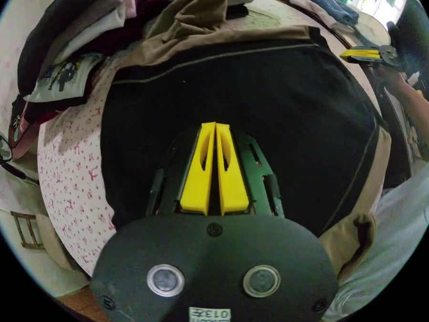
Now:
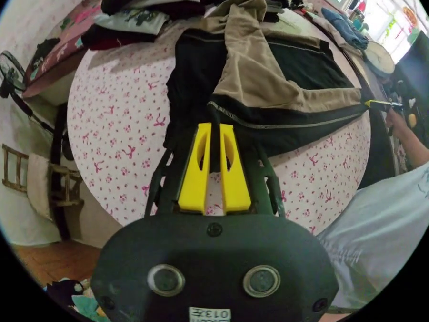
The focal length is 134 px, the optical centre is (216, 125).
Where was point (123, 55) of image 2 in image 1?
[64, 125]
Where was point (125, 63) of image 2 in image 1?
[67, 137]
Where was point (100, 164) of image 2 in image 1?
[86, 260]
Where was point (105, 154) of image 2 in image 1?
[85, 253]
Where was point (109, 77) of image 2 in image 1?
[59, 161]
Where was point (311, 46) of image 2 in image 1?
[298, 38]
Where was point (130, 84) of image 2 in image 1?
[75, 173]
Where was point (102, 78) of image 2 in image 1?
[54, 162]
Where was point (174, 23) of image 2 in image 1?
[112, 60]
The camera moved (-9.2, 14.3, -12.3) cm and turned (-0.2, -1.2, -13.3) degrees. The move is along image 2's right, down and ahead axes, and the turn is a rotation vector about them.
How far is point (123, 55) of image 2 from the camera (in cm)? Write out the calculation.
In image 1: (64, 125)
Lens distortion: too large to triangulate
Estimated depth ≈ 35.5 cm
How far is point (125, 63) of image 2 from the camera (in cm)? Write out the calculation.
In image 1: (67, 137)
Lens distortion: too large to triangulate
Estimated depth ≈ 34.1 cm
